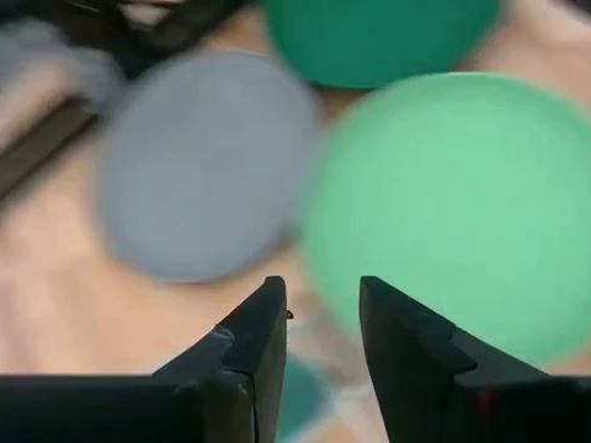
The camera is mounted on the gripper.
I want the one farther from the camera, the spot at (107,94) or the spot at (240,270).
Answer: spot at (107,94)
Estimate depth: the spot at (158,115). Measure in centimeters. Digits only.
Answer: 45.8
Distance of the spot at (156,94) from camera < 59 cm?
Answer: yes
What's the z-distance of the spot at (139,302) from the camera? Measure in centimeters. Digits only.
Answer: 39.8
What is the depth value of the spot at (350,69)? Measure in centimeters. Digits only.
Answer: 41.1
